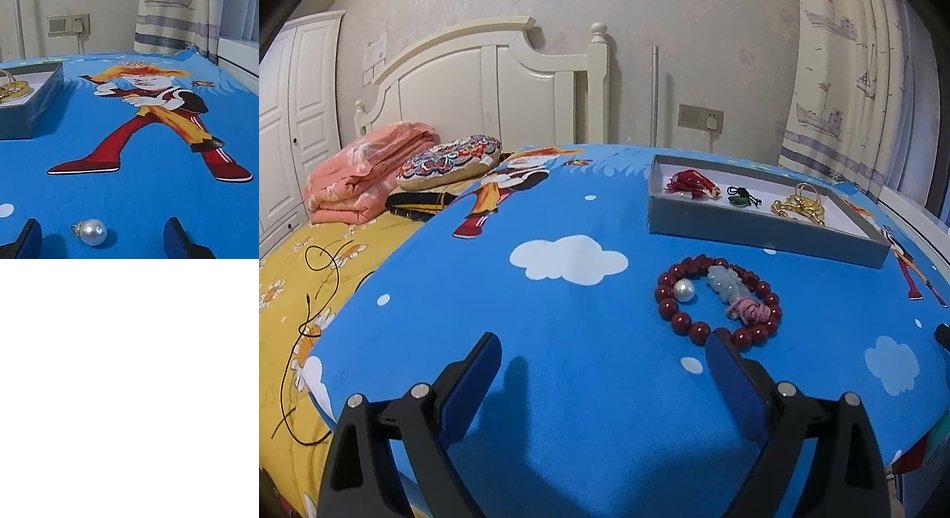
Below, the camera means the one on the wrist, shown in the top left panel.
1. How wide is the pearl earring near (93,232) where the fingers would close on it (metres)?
0.015 m
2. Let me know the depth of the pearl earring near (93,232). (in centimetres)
11.9 cm
